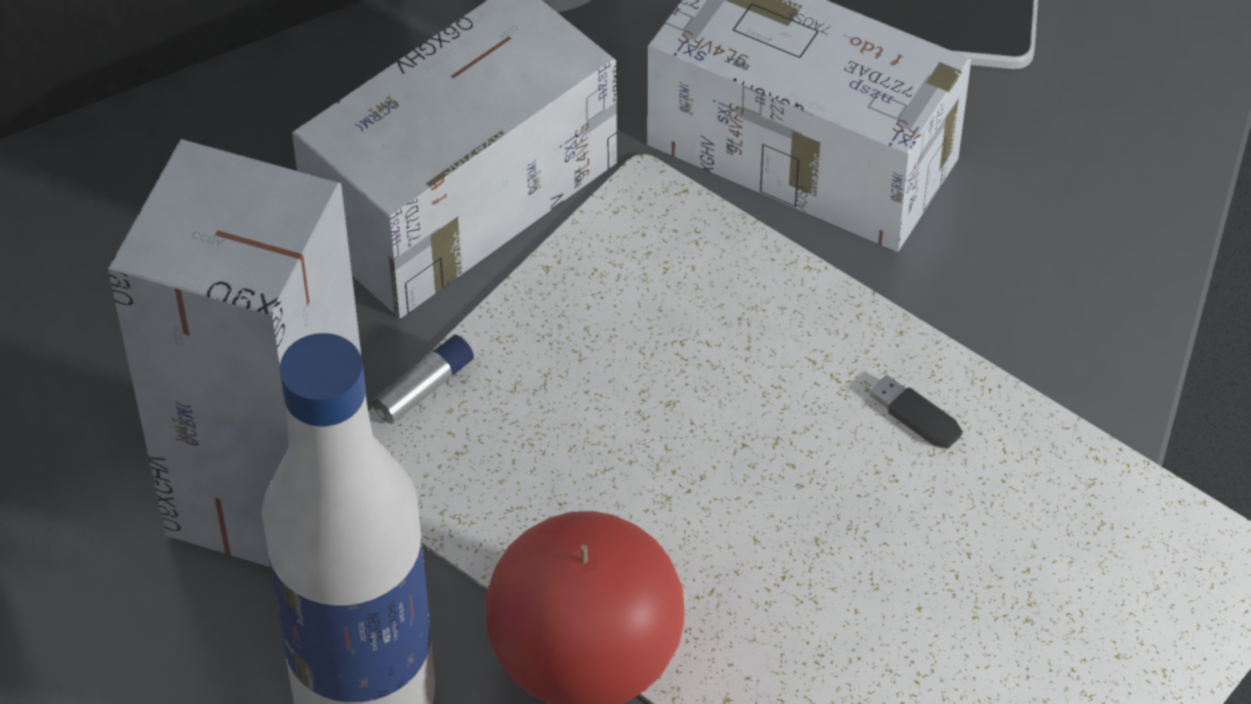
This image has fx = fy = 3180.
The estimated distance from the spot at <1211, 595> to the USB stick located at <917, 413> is 0.15 m.
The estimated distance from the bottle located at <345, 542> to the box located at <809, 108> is 0.35 m.
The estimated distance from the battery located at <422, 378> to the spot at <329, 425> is 0.26 m.
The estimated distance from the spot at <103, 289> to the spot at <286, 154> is 0.11 m.
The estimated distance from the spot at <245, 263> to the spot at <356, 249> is 0.22 m.
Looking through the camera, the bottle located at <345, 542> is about 1.20 m away.
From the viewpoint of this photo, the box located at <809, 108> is 1.43 m away.
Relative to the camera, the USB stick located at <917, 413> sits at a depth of 1.41 m.
